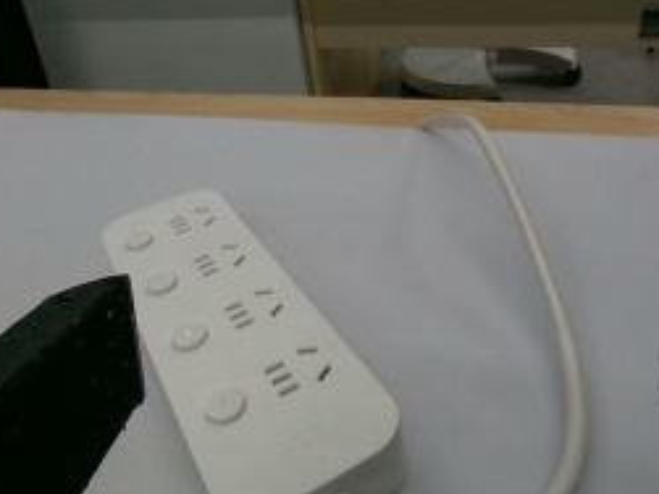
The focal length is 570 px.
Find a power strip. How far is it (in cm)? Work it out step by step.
Position in the image: (245, 345)
Edges: (176, 414), (345, 343)
Size in pixels = √((345 - 176)² + (414 - 343)²) = 183 px
Real size ≈ 6.6 cm
Depth = focal length × real size / size in pixels = 570 × 6.6 / 183 = 20.6 cm
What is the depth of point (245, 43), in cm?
148.1
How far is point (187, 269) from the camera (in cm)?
26.5
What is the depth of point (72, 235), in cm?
36.0
